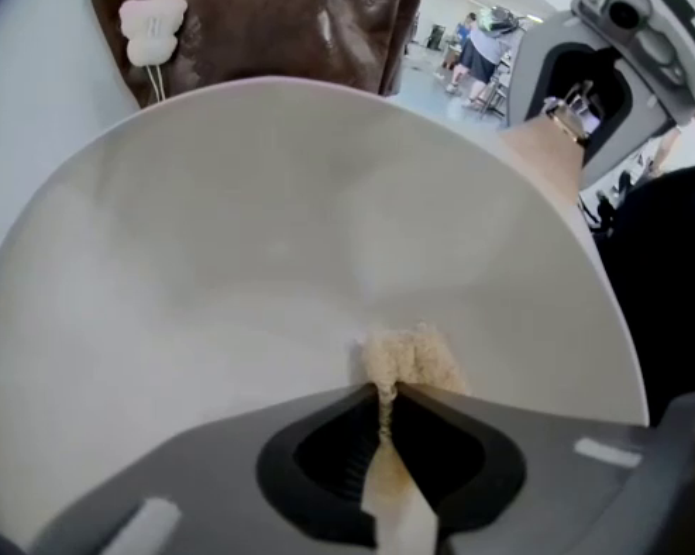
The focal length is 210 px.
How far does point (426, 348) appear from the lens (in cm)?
11.1

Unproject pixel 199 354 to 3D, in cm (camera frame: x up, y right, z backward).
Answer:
(-4.6, -9.2, -11.5)

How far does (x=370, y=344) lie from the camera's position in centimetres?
11.5

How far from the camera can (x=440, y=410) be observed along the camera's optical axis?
0.069m

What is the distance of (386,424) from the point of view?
9.5 cm

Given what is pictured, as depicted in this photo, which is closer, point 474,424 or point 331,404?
point 474,424

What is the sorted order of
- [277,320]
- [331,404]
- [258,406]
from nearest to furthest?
[331,404] < [258,406] < [277,320]

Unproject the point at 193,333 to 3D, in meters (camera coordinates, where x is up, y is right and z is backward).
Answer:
(-0.034, -0.098, -0.120)

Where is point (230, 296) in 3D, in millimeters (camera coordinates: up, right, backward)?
(-12, -75, -129)

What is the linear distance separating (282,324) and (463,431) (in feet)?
0.354

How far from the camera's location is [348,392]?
96mm

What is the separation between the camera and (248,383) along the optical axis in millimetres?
110

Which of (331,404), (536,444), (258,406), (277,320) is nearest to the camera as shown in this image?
(536,444)

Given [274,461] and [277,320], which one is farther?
[277,320]

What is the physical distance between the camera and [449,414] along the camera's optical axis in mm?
65

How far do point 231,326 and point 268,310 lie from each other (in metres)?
0.025

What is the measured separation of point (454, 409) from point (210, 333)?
0.453 ft

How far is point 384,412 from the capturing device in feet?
0.316

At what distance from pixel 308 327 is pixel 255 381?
1.71 inches

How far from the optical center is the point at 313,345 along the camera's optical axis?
123 mm

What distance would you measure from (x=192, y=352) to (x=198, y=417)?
39 millimetres

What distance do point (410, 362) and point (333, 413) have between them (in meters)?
0.053
